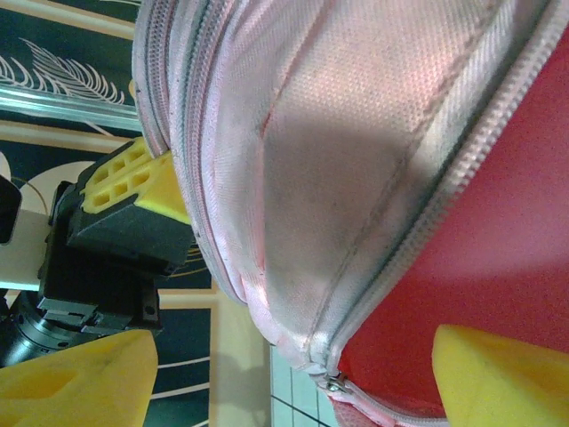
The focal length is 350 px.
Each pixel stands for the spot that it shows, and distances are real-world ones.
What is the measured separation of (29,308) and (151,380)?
155mm

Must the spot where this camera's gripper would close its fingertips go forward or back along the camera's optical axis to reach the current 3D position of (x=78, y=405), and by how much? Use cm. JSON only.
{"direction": "back", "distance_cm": 3.1}

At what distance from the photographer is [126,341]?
8.2 centimetres

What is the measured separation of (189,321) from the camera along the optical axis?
2.545 ft

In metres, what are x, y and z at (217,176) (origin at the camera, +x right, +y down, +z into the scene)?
(-0.023, -0.014, 0.121)

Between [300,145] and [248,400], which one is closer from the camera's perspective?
[300,145]

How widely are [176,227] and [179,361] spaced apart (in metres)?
0.667

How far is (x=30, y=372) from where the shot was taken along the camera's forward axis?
7.0cm

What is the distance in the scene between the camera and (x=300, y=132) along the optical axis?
0.092 m

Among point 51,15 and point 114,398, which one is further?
point 51,15

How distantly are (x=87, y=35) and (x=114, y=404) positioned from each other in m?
0.714

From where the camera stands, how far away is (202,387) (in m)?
0.750

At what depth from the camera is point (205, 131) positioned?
119 mm

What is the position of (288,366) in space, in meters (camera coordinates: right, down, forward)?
(0.008, 0.275, 0.643)

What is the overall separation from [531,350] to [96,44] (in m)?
0.764

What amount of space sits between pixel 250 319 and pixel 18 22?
71.1 cm

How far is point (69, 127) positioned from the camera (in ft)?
2.567

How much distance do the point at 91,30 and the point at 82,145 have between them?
0.892ft

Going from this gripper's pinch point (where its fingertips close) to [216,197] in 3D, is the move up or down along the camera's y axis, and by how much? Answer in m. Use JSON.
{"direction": "up", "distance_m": 0.042}

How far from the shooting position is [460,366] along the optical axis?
0.079 meters

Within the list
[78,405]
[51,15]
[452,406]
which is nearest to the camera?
[78,405]

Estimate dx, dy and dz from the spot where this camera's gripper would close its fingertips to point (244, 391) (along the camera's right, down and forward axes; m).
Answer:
(-0.090, 0.355, 0.686)

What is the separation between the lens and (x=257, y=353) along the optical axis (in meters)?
0.808

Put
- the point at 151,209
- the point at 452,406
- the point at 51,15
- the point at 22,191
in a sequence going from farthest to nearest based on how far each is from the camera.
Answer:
the point at 22,191 → the point at 51,15 → the point at 151,209 → the point at 452,406

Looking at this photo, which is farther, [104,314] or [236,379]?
[236,379]

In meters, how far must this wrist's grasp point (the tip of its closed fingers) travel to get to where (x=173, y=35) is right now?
0.109

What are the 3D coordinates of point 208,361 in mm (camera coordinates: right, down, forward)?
(-166, 317, 768)
